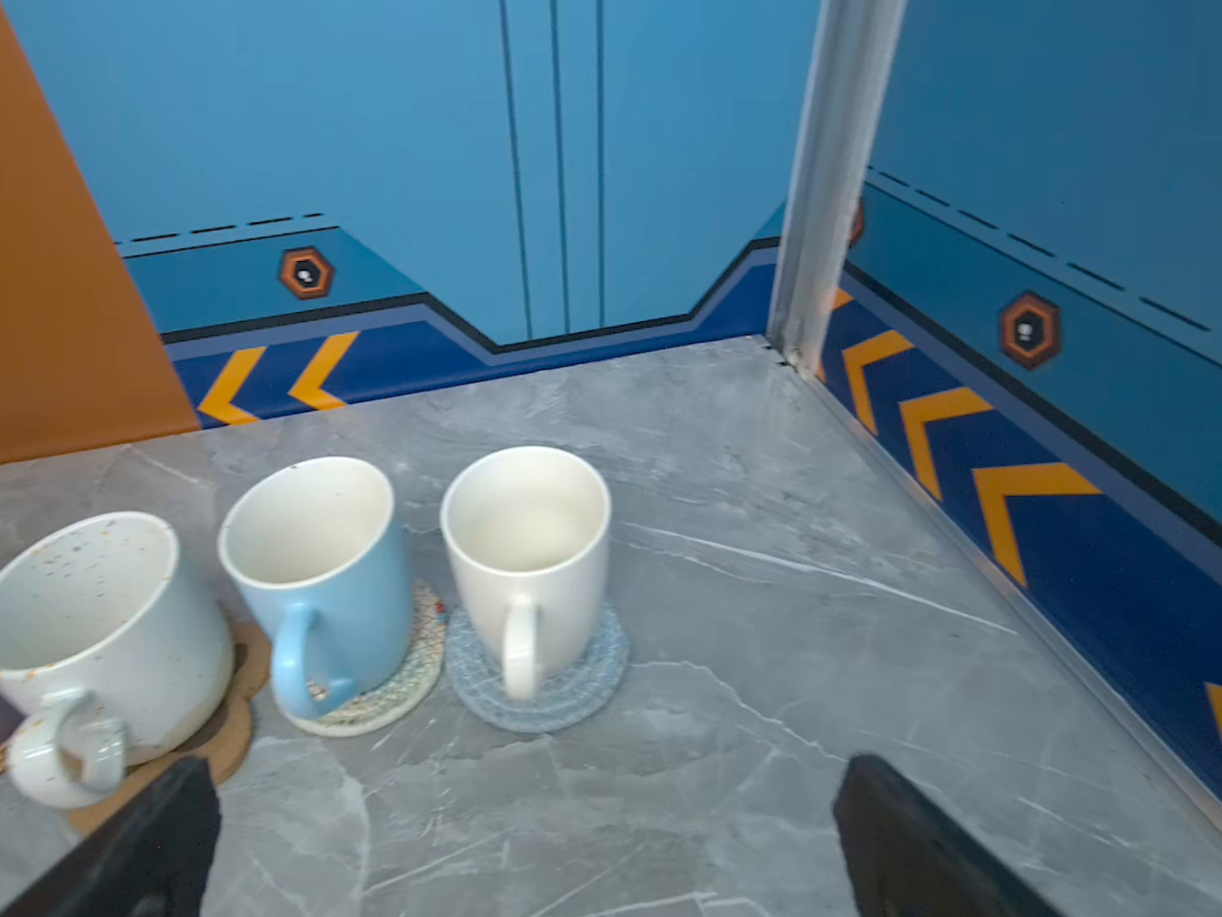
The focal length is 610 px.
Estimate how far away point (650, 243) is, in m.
0.566
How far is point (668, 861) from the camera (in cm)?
27.7
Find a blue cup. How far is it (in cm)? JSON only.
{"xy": [311, 539], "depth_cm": 34.6}
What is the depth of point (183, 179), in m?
0.466
